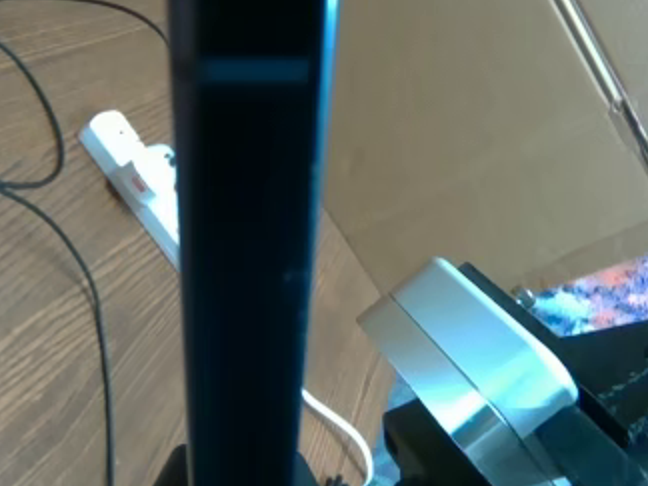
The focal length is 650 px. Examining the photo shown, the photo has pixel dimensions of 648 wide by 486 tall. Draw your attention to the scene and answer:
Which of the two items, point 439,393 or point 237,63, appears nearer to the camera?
point 237,63

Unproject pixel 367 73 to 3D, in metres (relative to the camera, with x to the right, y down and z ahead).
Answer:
(0.058, -0.244, 0.951)

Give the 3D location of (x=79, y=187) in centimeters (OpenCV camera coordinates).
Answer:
(-24.4, -5.6, 62.4)

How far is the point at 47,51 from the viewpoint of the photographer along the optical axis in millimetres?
666

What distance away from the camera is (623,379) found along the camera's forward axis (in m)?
0.121

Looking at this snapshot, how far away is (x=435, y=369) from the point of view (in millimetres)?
127

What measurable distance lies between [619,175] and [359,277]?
394 millimetres

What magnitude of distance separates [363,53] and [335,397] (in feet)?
1.579

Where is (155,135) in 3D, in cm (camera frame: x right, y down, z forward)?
(-20.4, -13.0, 76.5)

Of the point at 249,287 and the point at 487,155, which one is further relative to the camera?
the point at 487,155

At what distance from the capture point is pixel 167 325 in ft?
2.127

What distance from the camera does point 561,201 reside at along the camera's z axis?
3.104ft

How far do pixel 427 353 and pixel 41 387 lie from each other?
0.454m

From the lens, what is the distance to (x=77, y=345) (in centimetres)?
54.6

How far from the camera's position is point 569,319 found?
1.055m

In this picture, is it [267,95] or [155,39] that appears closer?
[267,95]

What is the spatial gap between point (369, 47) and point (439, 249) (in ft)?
1.052

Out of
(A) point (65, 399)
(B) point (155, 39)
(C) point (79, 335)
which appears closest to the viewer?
(A) point (65, 399)

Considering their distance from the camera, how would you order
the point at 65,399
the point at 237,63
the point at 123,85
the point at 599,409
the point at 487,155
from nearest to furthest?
the point at 237,63, the point at 599,409, the point at 65,399, the point at 123,85, the point at 487,155

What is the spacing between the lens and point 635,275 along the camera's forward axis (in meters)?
0.999

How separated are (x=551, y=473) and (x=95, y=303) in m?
0.530

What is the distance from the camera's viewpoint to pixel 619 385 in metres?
0.120

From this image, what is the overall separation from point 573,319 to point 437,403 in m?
1.001
